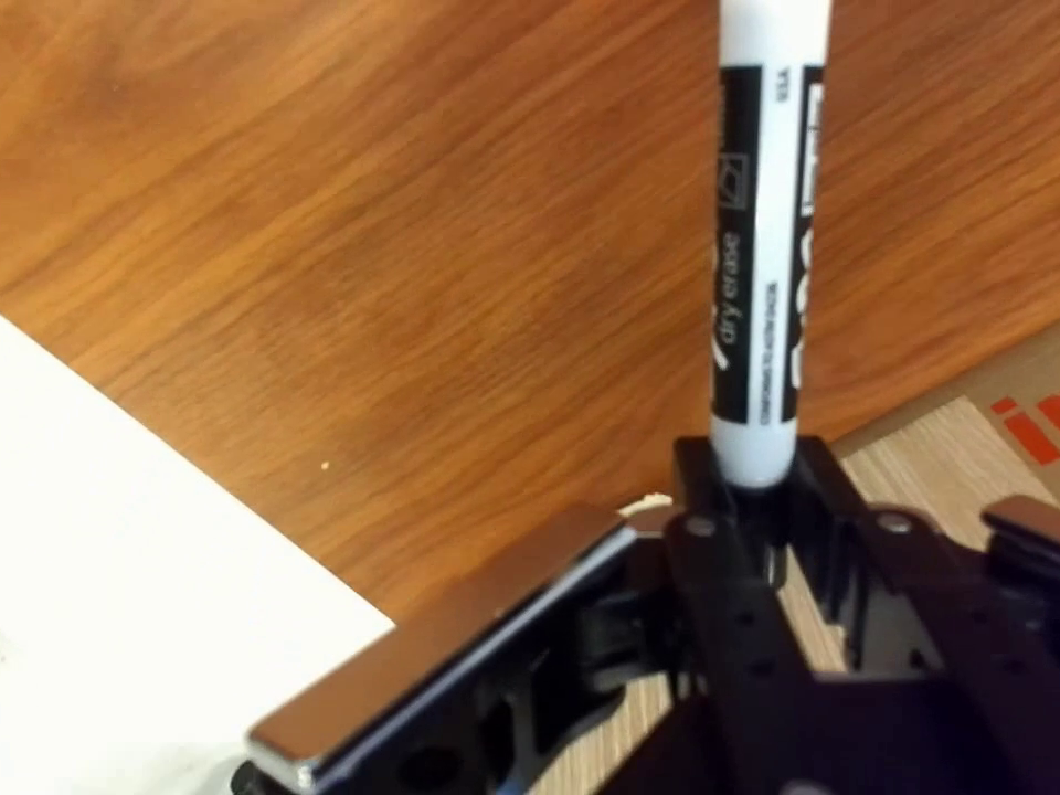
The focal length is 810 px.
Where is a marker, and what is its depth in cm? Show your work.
Location: (767, 244)
Edge pixels: (717, 244), (811, 247)
Apparent size = sqrt((811 - 717)**2 + (247 - 244)**2) = 94 px
Actual size ~ 1.5 cm
Distance from the camera = focal length * actual size / apparent size = 810 * 1.5 / 94 = 12.9 cm
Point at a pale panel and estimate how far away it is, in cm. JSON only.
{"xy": [933, 452], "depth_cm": 25.7}
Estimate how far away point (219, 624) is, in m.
0.297
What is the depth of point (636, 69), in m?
0.199
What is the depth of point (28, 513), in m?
0.261
